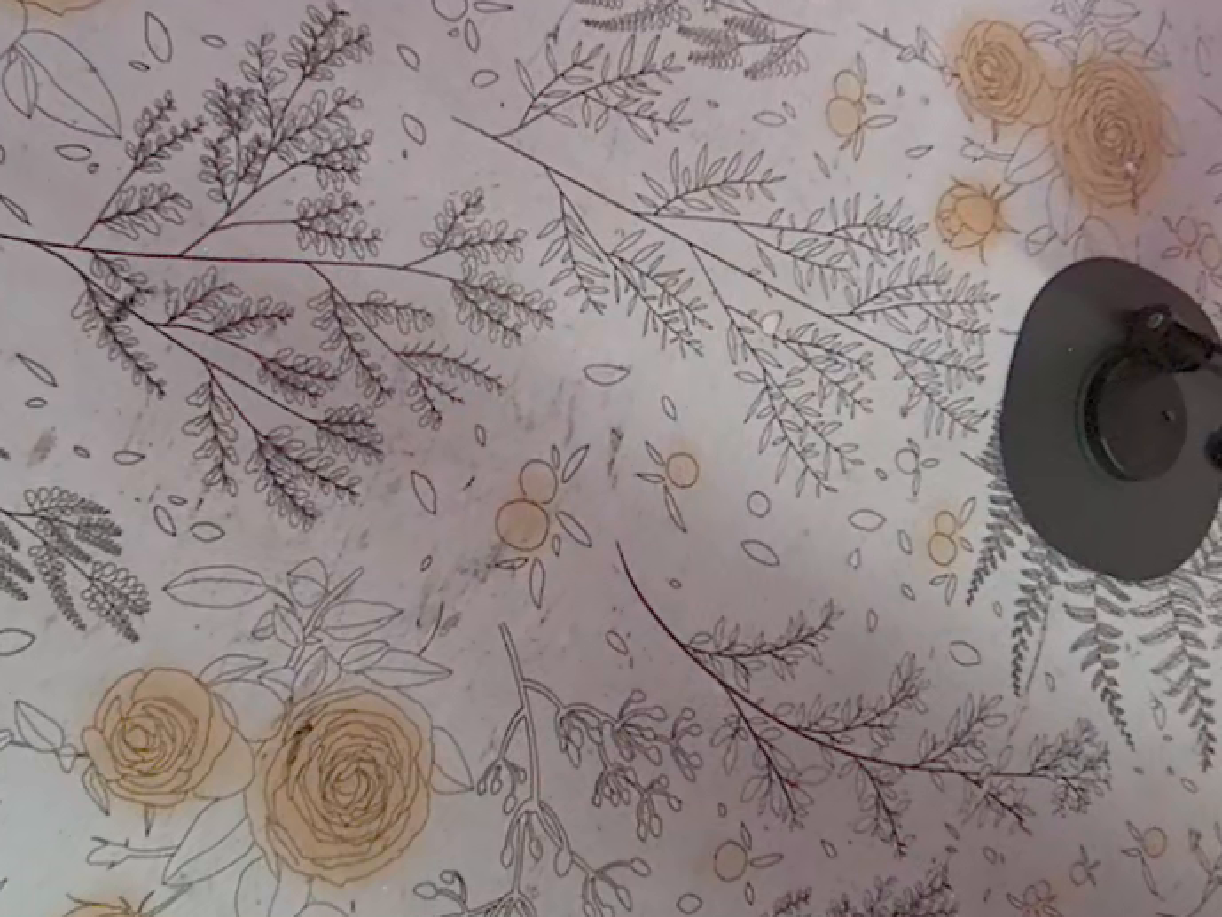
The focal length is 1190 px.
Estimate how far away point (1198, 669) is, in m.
0.334
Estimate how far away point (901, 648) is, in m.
0.301
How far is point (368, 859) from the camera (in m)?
0.253
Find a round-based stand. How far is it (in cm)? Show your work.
Location: (1111, 426)
Endpoints: (1092, 567), (1142, 268)
Size in pixels = √((1142 − 1092)² + (567 − 268)²) = 303 px
Physical size ≈ 8.0 cm
Distance = focal length × physical size / size in pixels = 1190 × 8.0 / 303 = 31.4 cm
